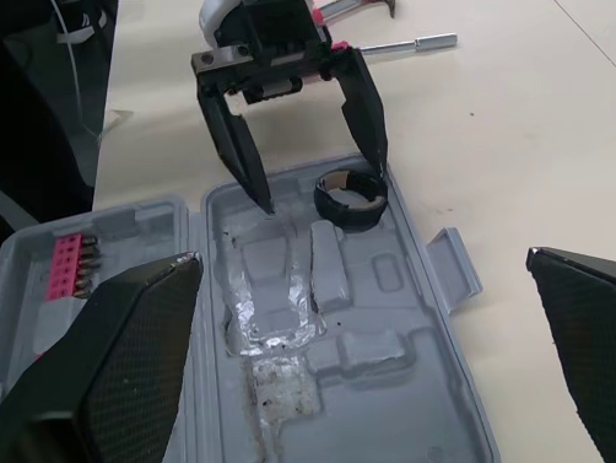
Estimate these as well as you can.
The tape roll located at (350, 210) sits 0.276m from the camera.
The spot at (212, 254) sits 0.286m from the camera.
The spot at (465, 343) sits 0.242m from the camera.
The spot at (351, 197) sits 0.297m from the camera.
